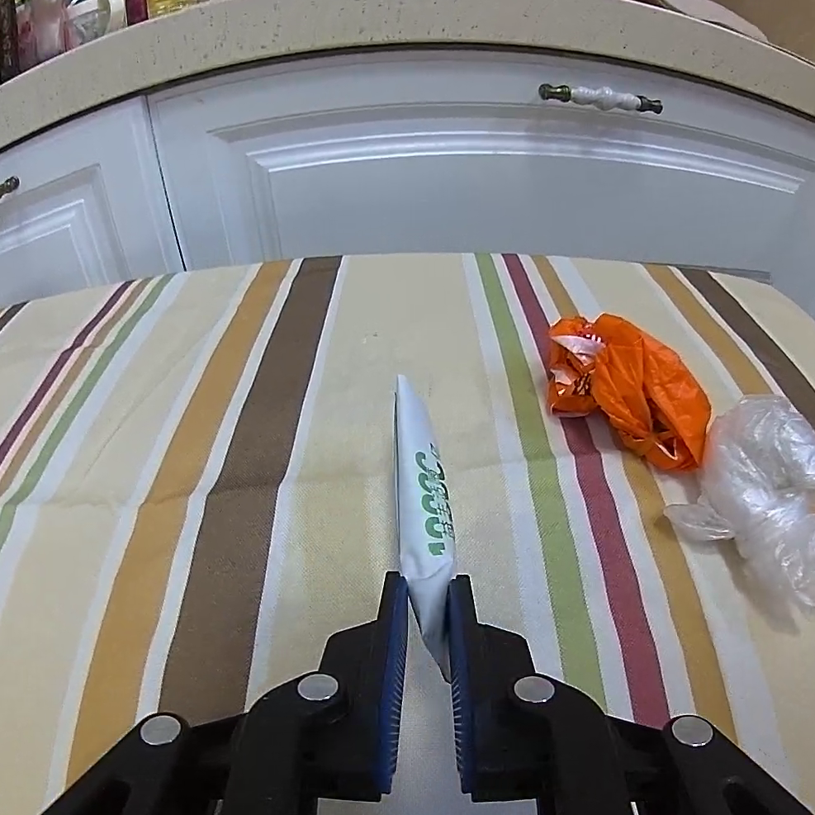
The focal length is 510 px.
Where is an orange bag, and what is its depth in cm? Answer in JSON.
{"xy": [608, 366], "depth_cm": 18.6}
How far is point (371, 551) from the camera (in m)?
0.17
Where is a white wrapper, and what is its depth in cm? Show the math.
Pixel: (420, 478)
Edges: (399, 527), (453, 525)
Size in the image = √((453 - 399)² + (527 - 525)²) = 54 px
True size ≈ 1.4 cm
Depth = focal length × true size / size in the image = 510 × 1.4 / 54 = 13.2 cm
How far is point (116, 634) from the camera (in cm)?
14.7
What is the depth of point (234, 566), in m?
0.17
